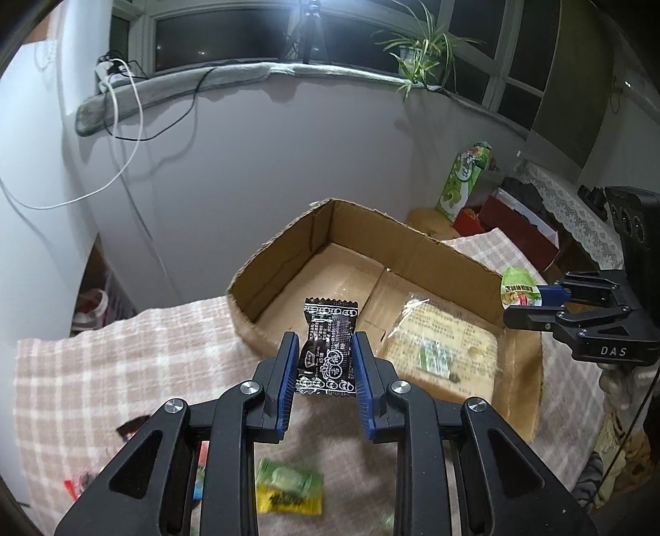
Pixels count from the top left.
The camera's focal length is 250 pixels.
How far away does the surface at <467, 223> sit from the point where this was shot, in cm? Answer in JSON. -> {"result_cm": 75.3}
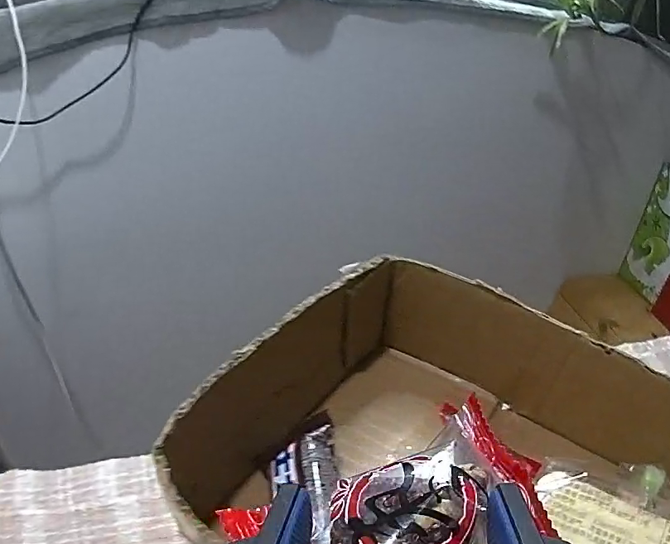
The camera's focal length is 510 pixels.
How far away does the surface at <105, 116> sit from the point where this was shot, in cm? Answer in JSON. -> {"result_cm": 49.0}
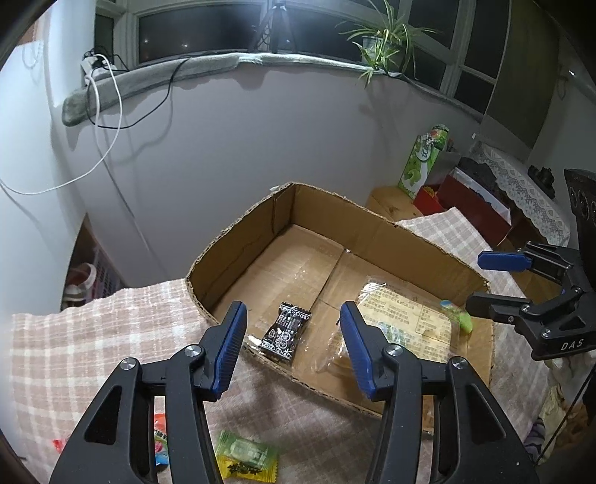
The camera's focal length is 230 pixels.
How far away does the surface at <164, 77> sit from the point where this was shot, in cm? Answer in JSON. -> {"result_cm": 31.6}
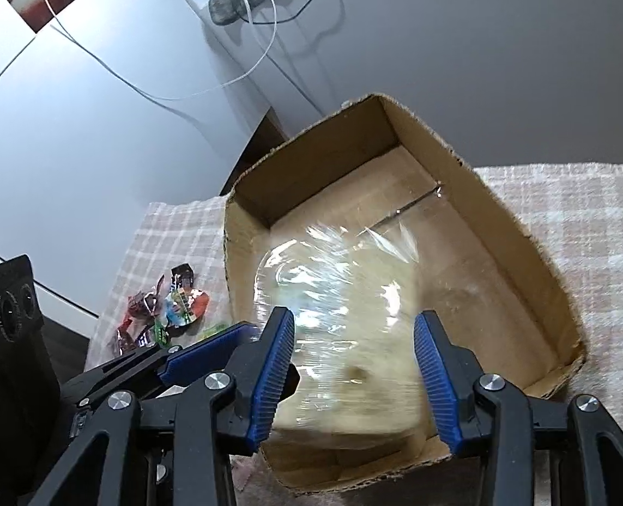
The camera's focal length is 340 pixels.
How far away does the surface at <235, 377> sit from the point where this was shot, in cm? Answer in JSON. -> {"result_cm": 8.4}
